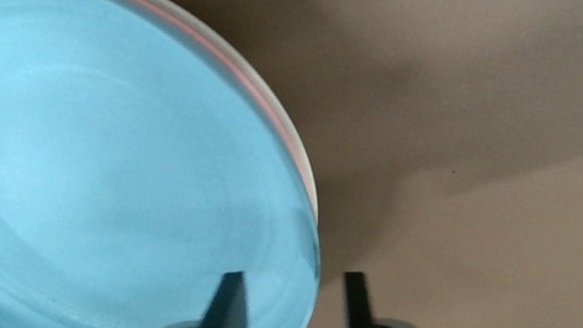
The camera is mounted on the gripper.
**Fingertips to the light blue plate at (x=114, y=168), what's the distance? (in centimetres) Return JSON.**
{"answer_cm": 9.1}

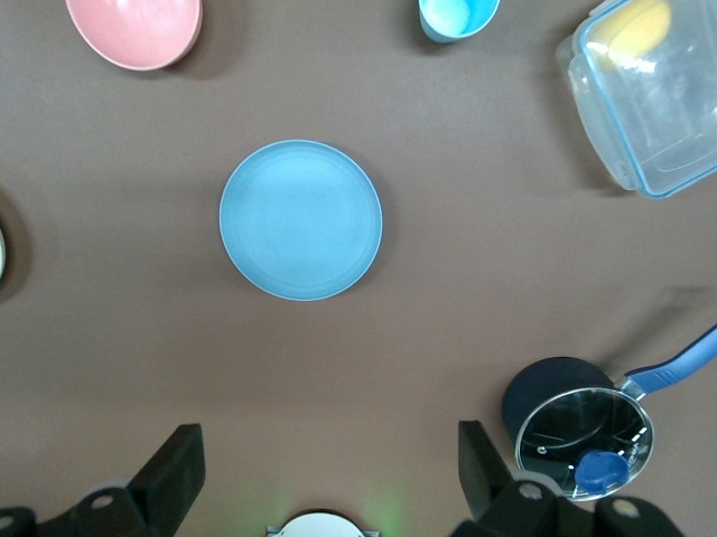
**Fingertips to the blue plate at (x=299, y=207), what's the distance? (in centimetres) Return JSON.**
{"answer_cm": 41.0}

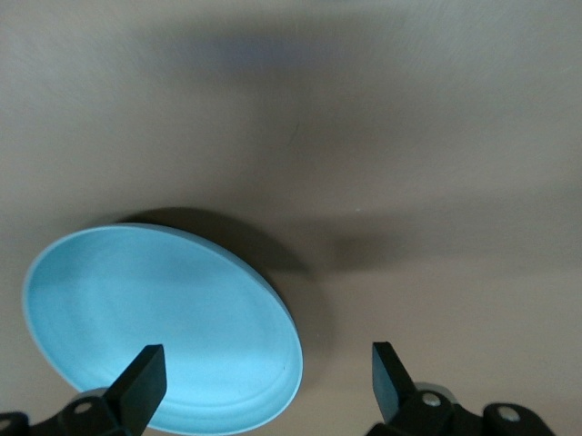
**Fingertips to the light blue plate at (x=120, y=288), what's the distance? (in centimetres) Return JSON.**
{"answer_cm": 15.4}

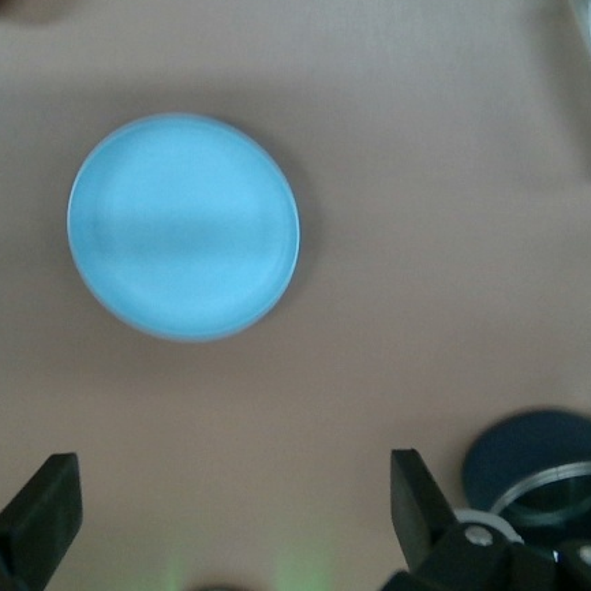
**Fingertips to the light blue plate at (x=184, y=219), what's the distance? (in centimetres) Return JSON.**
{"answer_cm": 33.0}

